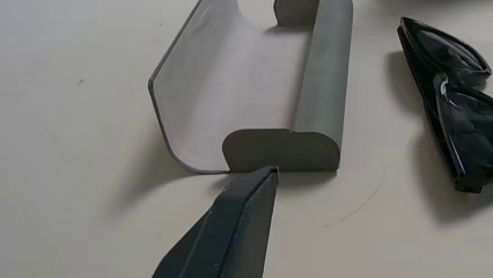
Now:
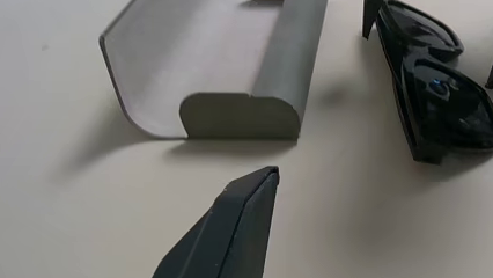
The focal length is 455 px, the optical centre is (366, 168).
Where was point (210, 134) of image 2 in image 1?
[251, 168]
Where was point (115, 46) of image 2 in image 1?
[161, 88]
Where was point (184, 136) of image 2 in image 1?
[226, 169]
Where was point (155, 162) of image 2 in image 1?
[200, 197]
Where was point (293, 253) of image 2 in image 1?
out of view
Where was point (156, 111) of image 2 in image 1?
[198, 147]
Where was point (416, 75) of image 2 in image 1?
[448, 101]
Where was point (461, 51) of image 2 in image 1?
[488, 74]
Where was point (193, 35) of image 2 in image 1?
[225, 65]
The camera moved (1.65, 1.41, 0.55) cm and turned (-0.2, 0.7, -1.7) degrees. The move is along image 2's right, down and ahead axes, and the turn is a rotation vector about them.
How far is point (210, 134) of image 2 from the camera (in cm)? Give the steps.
Same point in image 1: (251, 168)
Lens distortion: small
With the camera's turn undone = (251, 168) rotated by (0.2, -0.7, 1.7) degrees = (245, 163)
Parallax in x = 245 - 210 = 35 px
Pixels from centre = 245 - 366 = -121 px
Depth = (focal length × move right - pixels from centre × move ahead) / parallax = (455 × 1.65 - (-121) × 0.55) / 35 = (750.75 - (-66.55)) / 35 = 817.3 / 35 = 23.4 cm
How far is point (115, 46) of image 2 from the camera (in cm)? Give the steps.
Same point in image 1: (161, 88)
Lens distortion: small
With the camera's turn undone = (161, 88) rotated by (0.2, -0.7, 1.7) degrees = (157, 80)
Parallax in x = 157 - 115 = 42 px
Pixels from centre = 157 - 366 = -209 px
Depth = (focal length × move right - pixels from centre × move ahead) / parallax = (455 × 1.65 - (-209) × 0.55) / 42 = (750.75 - (-114.95)) / 42 = 865.7 / 42 = 20.6 cm
